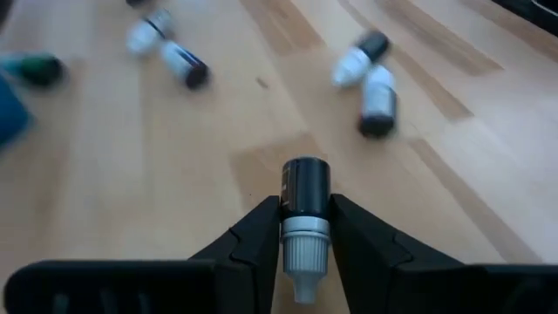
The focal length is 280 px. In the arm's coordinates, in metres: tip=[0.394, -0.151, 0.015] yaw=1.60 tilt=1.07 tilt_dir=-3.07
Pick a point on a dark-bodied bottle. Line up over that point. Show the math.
Dark-bodied bottle: pixel (306, 187)
Where the gripper would land: (306, 209)
Gap right in the picture ≈ 0.000 m
Gap up in the picture ≈ 0.000 m
Picture right, in the arm's axes = (cos(yaw), sin(yaw)) = (cos(1.60), sin(1.60)) = (-0.029, 1.000)
Picture up, in the arm's axes = (-sin(yaw), cos(yaw)) = (-1.000, -0.029)
Move = gap right × picture right + gap up × picture up = 0.000 × (-0.029, 1.000) + 0.000 × (-1.000, -0.029) = (0.000, 0.000) m
New position = tip + move = (0.394, -0.151) + (0.000, 0.000) = (0.394, -0.151) m
Length of the move = √(0.000² + 0.000²) = 0.000 m
Lined up before moving (within 0.02 m)? 0.000 < 0.02, so yes
